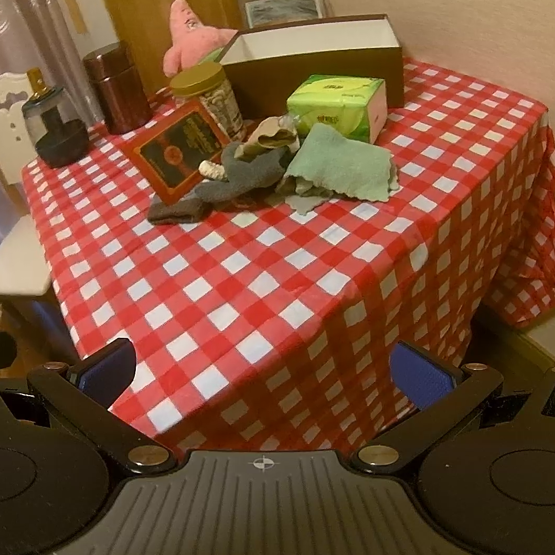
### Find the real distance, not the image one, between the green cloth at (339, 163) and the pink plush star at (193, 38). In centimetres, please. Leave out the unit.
56.1

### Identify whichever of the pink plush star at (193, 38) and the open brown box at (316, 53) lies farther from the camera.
pink plush star

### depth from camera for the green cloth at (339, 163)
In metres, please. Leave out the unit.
0.491

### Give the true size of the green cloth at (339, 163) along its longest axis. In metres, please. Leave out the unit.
0.126

